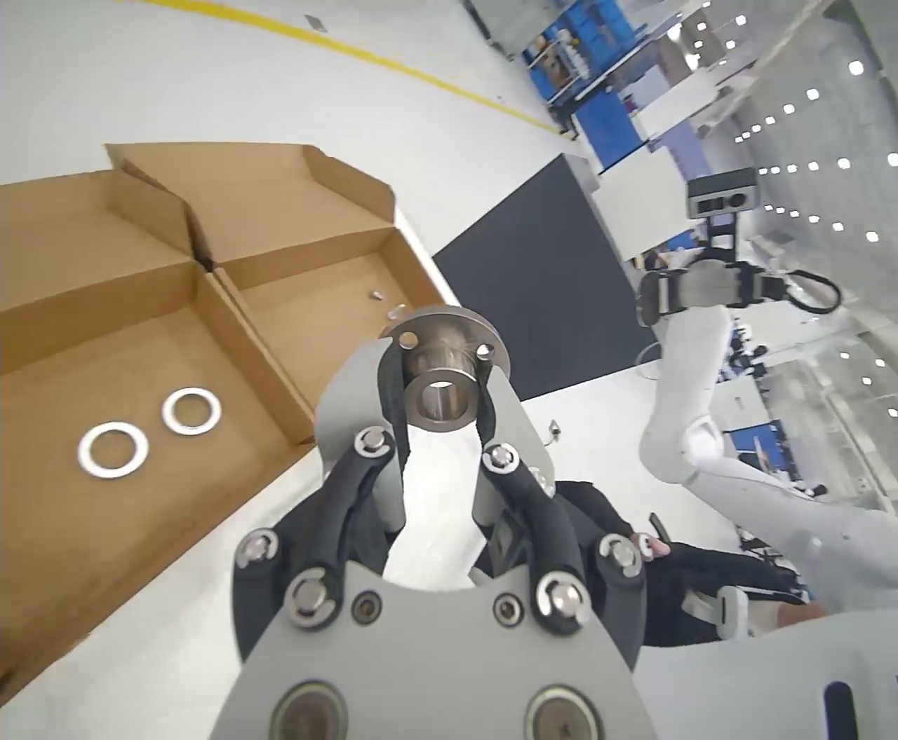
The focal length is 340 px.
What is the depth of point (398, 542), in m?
0.46
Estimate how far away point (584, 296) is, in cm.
114.9
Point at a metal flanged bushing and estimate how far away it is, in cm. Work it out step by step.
Position in the image: (440, 340)
Edges: (433, 306), (468, 422)
Apparent span = sqrt((468 - 433)^2 + (422 - 306)^2) = 121 px
Real span: about 4.7 cm
Depth = focal length * real span / apparent span = 340 * 4.7 / 121 = 13.2 cm
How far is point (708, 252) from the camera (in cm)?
39.4
